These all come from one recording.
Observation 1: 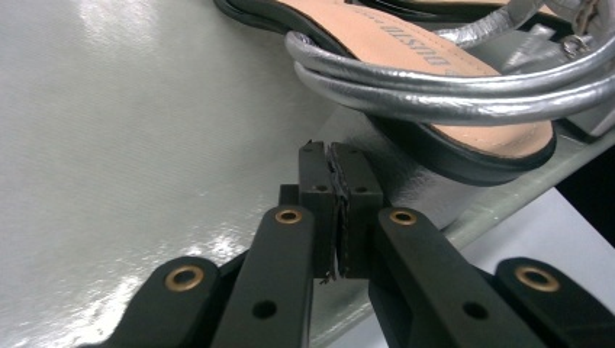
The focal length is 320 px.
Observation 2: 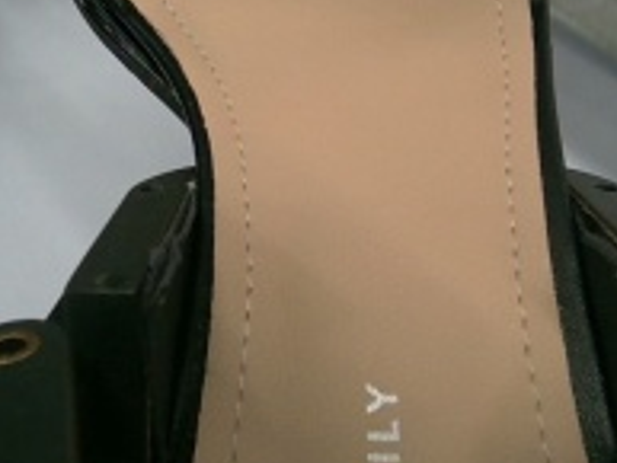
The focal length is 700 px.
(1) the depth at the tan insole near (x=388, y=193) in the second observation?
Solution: 9.0 cm
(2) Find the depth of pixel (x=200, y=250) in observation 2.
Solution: 8.7 cm
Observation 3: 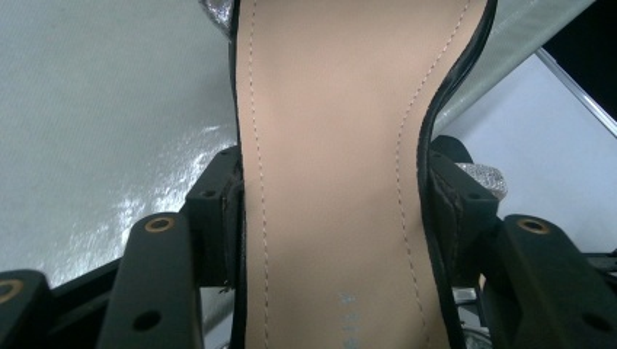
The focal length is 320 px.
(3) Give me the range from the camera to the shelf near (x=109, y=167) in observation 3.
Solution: 29.7 cm
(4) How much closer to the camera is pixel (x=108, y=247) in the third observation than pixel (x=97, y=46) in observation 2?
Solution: 8.7 cm
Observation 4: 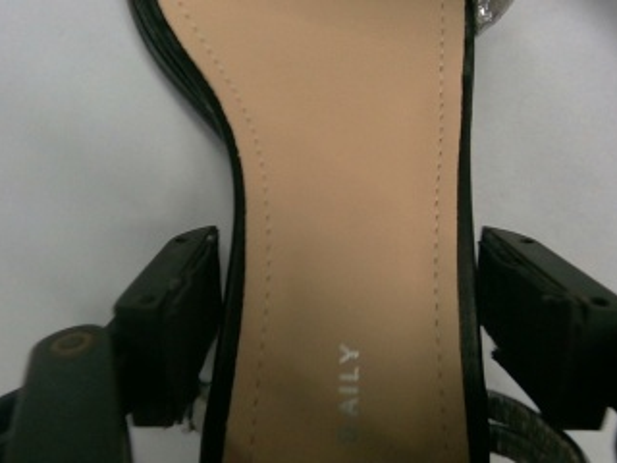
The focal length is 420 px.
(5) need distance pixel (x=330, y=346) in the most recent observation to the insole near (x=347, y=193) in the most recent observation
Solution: 3.2 cm
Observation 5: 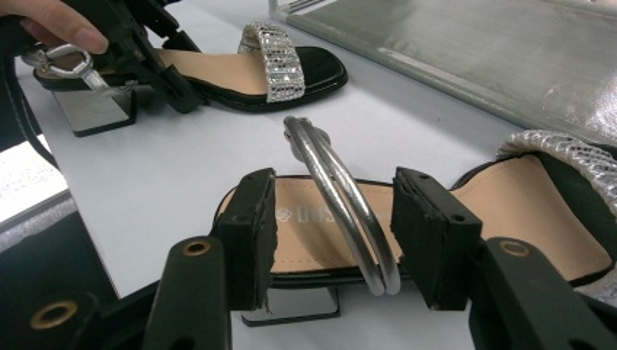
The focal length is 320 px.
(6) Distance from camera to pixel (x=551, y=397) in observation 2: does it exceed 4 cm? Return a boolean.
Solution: true
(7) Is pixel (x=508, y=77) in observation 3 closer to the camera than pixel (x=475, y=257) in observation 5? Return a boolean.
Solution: false
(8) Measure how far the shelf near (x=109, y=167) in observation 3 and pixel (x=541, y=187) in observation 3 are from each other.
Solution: 49.4 cm
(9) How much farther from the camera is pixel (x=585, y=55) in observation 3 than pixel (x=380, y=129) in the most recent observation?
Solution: 21.8 cm
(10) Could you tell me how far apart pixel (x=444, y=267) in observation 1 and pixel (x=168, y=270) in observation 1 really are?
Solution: 5.8 cm
